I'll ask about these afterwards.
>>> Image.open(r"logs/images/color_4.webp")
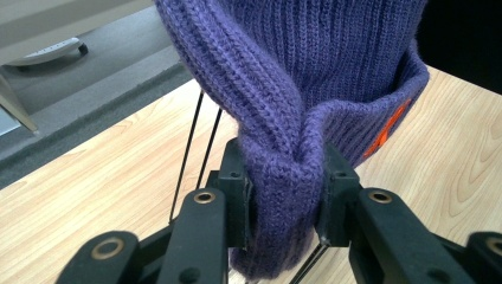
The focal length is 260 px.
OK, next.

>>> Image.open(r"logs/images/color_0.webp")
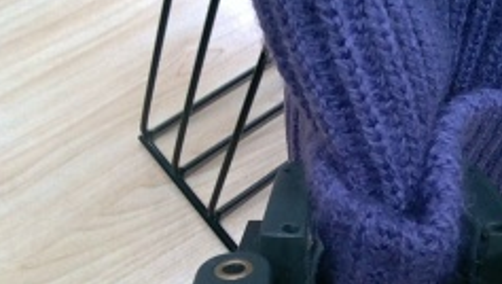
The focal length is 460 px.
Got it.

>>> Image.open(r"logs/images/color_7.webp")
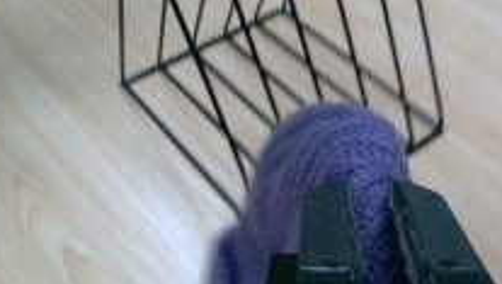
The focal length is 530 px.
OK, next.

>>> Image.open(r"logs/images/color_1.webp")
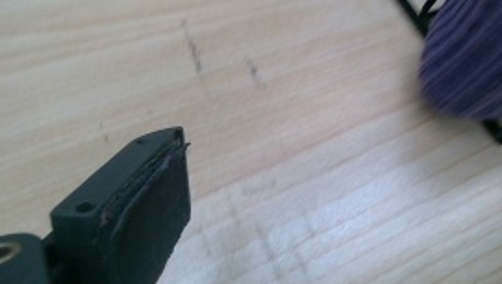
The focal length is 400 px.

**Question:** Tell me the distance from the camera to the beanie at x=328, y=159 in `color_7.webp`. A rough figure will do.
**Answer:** Its depth is about 12cm.

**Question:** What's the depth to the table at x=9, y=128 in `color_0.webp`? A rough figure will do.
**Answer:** It's about 27cm away.

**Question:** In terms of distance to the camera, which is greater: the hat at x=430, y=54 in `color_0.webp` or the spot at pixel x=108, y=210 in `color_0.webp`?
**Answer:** The spot at pixel x=108, y=210 in `color_0.webp` is deeper.

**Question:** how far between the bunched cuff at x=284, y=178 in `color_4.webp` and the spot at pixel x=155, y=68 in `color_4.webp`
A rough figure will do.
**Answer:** My estimate is 155cm.

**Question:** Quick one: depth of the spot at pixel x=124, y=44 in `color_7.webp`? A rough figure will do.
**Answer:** Depth: 46cm.

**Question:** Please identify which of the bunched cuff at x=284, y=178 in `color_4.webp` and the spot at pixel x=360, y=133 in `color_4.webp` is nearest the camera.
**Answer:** The bunched cuff at x=284, y=178 in `color_4.webp` sits closer.

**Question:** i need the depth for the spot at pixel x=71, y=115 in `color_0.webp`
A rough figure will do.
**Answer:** About 27cm from the camera.

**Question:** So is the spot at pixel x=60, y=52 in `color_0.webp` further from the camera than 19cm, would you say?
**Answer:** Yes

